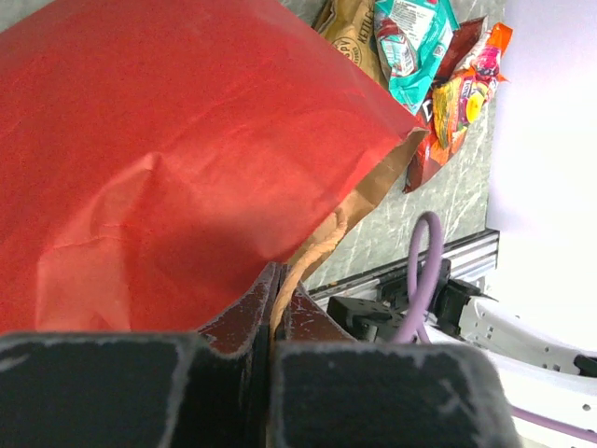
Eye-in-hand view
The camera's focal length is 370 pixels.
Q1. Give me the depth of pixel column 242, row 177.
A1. Approximately 6.6 in.

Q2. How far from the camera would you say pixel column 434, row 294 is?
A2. Approximately 24.5 in.

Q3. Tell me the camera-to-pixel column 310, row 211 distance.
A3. Approximately 6.5 in.

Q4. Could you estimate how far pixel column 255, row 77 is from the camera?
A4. Approximately 7.3 in.

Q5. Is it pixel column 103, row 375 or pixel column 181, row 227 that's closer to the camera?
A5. Pixel column 103, row 375.

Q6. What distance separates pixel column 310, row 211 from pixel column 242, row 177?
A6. Approximately 1.4 in.

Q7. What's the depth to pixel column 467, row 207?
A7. Approximately 29.2 in.

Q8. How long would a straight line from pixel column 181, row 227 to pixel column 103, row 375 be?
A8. Approximately 5.5 in.

